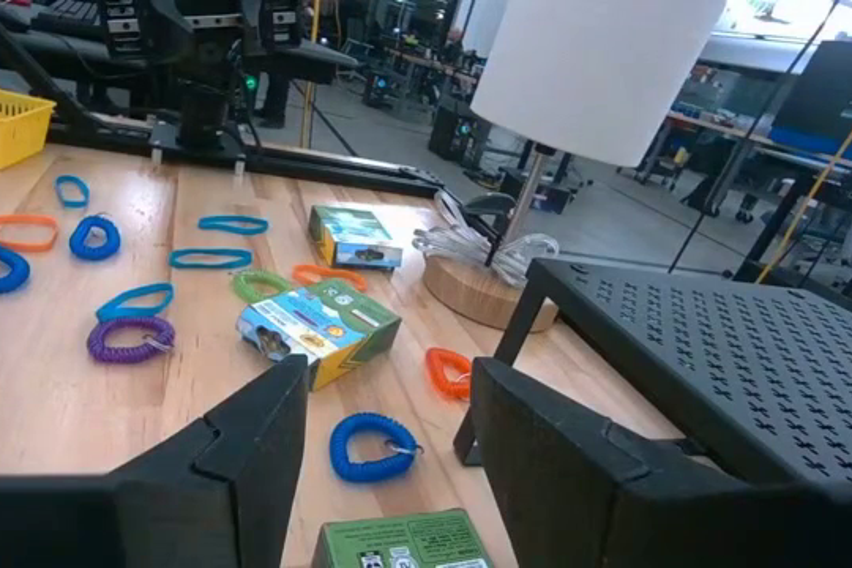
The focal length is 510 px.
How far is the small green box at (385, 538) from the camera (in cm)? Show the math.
True size ≈ 7.3 cm
Edge pixels: (319, 538), (477, 538)
Size in the image = 477 − 319 = 158 px
Depth = focal length × true size ÷ size in the image = 510 × 7.3 ÷ 158 = 23.6 cm
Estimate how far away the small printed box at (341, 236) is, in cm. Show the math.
True size ≈ 8.4 cm
Edge pixels: (311, 236), (390, 236)
Size in the image = 390 − 311 = 79 px
Depth = focal length × true size ÷ size in the image = 510 × 8.4 ÷ 79 = 54.2 cm
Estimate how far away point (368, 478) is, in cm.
28.0
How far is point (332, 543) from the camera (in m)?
0.212
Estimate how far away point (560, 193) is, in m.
4.371
